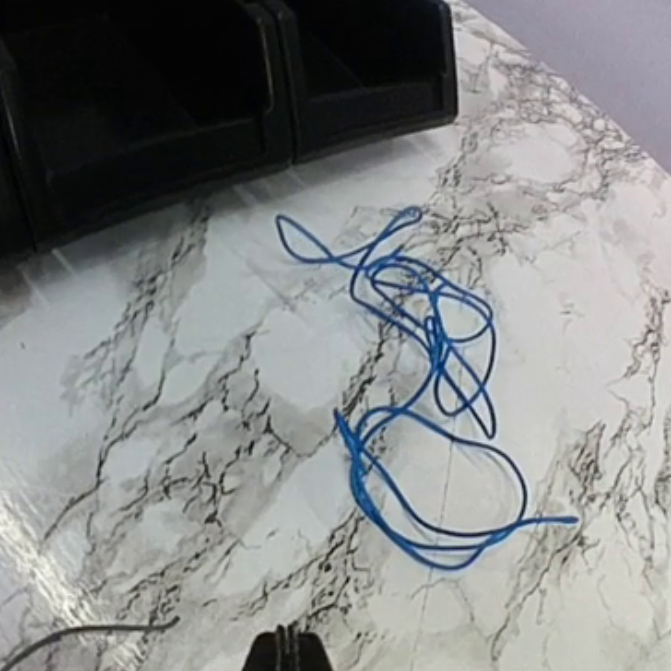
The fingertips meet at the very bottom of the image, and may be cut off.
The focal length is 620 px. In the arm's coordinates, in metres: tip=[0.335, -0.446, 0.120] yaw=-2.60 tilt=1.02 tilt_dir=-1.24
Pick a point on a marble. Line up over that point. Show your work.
Marble: pixel (89, 434)
Spot straight below the gripper: (188, 668)
Offset right in the picture ≈ -0.038 m
Offset up in the picture ≈ 0.078 m
Picture right, in the arm's axes = (cos(yaw), sin(yaw)) = (cos(-2.60), sin(-2.60)) = (-0.857, -0.516)
Picture up, in the arm's axes = (-sin(yaw), cos(yaw)) = (0.516, -0.857)
Move = offset right × picture right + offset up × picture up = -0.038 × (-0.857, -0.516) + 0.078 × (0.516, -0.857) = (0.073, -0.047) m
New position = tip + move = (0.335, -0.446) + (0.073, -0.047) = (0.408, -0.493) m
Distance to move = √(0.073² + (-0.047)²) = 0.087 m
Lined up already (within 0.02 m)? 0.087 ≥ 0.02, so no
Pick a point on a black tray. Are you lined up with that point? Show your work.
Black tray: pixel (142, 91)
Spot straight below the gripper: (188, 668)
Offset right in the picture ≈ -0.043 m
Offset up in the picture ≈ 0.263 m
Picture right, in the arm's axes = (cos(yaw), sin(yaw)) = (cos(-2.60), sin(-2.60)) = (-0.857, -0.516)
Picture up, in the arm's axes = (-sin(yaw), cos(yaw)) = (0.516, -0.857)
Move = offset right × picture right + offset up × picture up = -0.043 × (-0.857, -0.516) + 0.263 × (0.516, -0.857) = (0.173, -0.203) m
New position = tip + move = (0.335, -0.446) + (0.173, -0.203) = (0.508, -0.649) m
Distance to move = √(0.173² + (-0.203)²) = 0.267 m
Lined up (within 0.02 m)? 0.267 ≥ 0.02, so no
